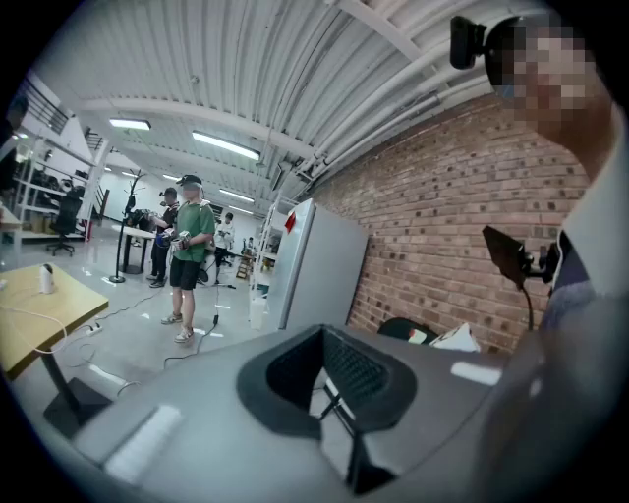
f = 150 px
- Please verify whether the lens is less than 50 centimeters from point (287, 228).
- no
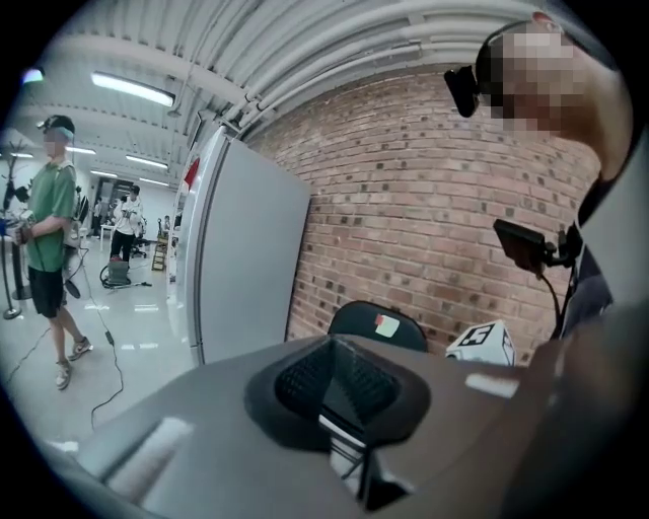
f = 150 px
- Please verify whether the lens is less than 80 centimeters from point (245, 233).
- yes
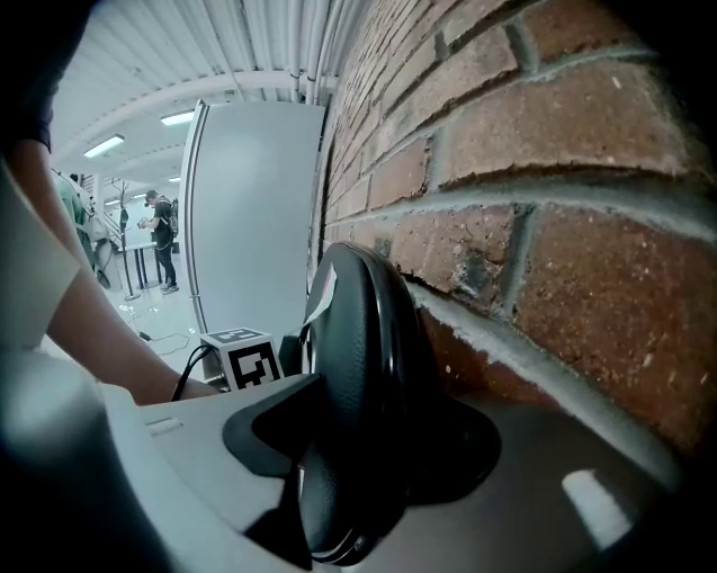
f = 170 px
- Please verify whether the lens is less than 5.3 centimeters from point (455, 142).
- no
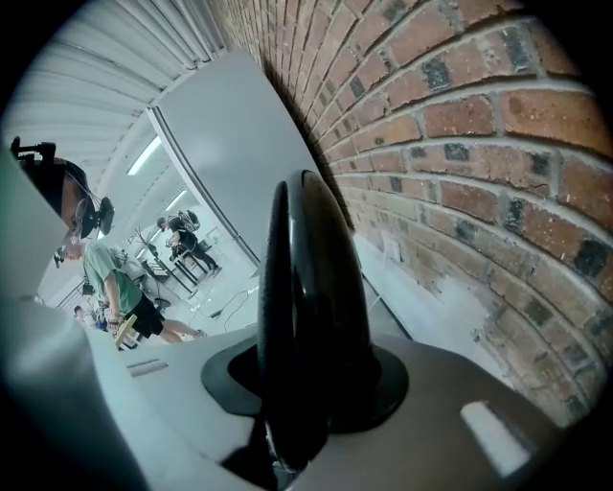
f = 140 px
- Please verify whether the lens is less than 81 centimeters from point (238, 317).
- no
